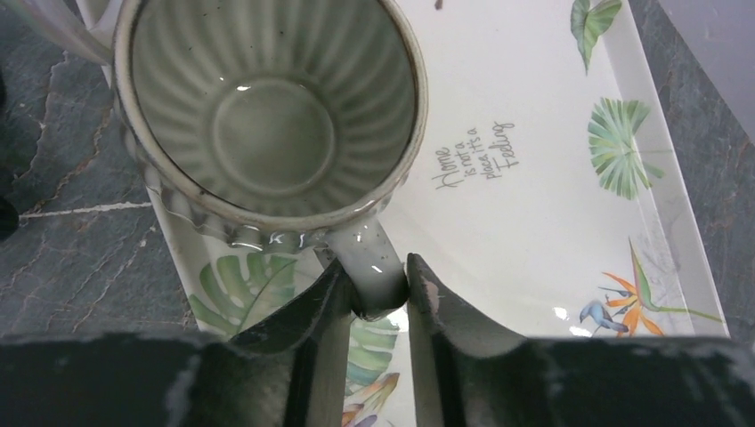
1. If I draw an arrow from the mug to the gripper, does it point right or left? Return JSON.
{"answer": "right"}
2. Were the mug dragged directly away from the gripper, would it drift left or right in this view? Return JSON.
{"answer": "left"}
